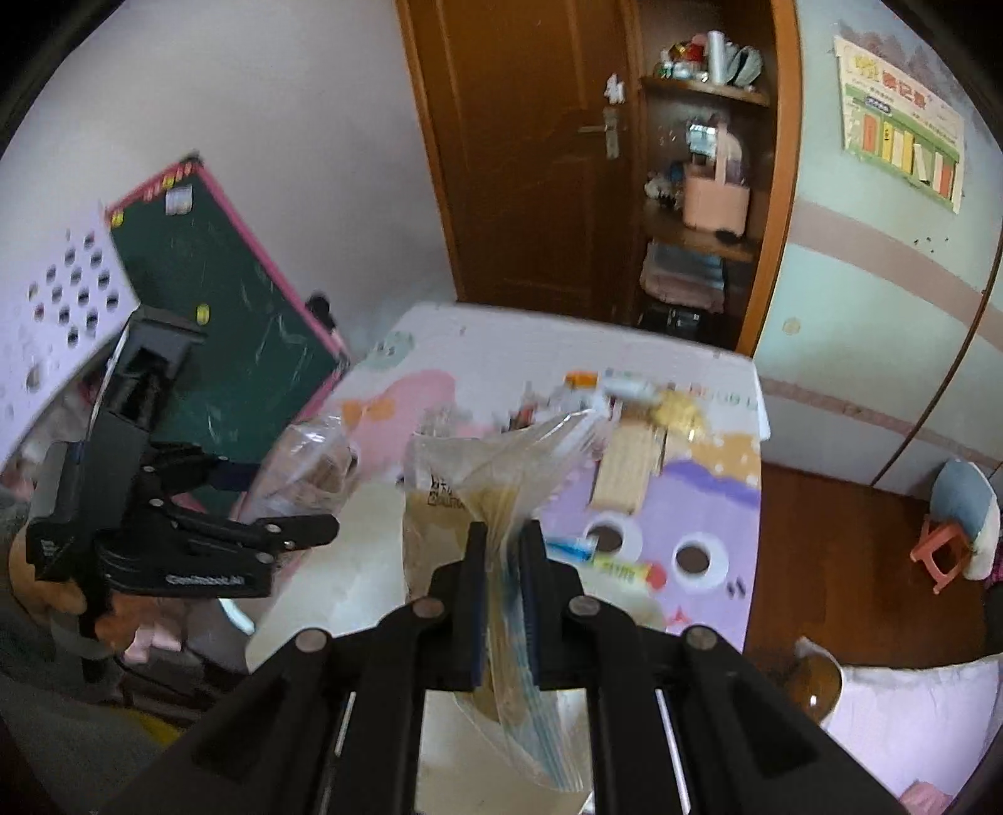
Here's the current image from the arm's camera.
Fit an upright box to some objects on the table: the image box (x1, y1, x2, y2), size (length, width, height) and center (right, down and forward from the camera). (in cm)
1. wooden block: [590, 422, 659, 513], [11.9, 5.8, 2.3], [14.6, 6.6, 42.3] cm

